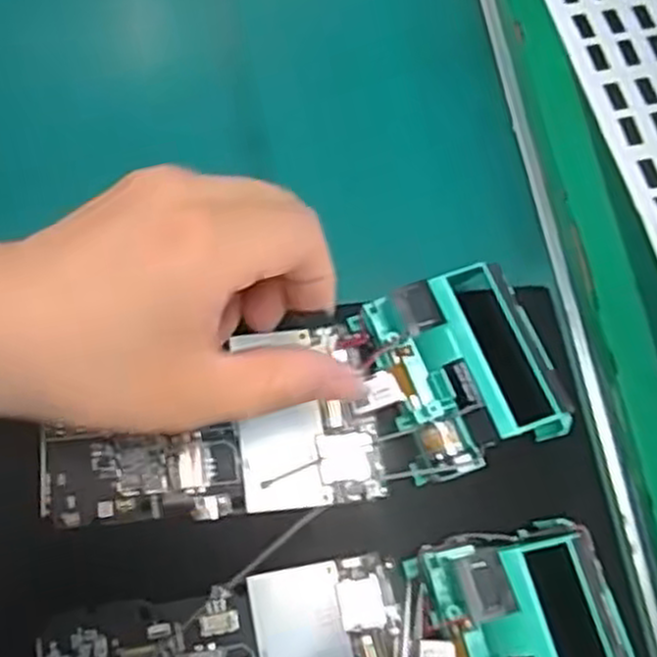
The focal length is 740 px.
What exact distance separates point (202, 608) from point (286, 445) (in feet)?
0.21

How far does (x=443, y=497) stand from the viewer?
11.93 inches

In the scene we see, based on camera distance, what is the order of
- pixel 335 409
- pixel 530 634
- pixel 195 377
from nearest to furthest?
pixel 195 377 < pixel 530 634 < pixel 335 409

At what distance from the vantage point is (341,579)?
0.960 ft

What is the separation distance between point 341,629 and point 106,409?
0.418 feet

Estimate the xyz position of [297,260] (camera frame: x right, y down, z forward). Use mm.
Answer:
(-10, -21, 226)

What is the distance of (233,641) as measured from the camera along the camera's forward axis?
0.926 ft

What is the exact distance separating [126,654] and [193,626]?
1.03 inches

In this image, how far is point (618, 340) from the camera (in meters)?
0.33

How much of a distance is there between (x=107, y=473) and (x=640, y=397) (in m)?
0.21

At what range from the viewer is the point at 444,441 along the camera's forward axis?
0.921ft

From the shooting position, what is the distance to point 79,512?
0.28 metres

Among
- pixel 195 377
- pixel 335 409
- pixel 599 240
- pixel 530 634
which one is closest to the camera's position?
pixel 195 377

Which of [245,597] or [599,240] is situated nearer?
[245,597]

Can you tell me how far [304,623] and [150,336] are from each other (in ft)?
0.44

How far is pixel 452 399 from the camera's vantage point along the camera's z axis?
0.29 meters

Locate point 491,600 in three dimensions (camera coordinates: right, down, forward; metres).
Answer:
(0.049, 0.084, 0.266)

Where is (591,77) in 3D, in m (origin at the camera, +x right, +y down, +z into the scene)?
(0.120, -0.118, 0.352)

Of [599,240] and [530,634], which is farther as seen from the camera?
[599,240]

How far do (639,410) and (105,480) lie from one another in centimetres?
21.0

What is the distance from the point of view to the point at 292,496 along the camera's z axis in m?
0.30

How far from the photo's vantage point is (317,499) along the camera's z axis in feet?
0.98

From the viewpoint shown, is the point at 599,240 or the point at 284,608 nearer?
the point at 284,608
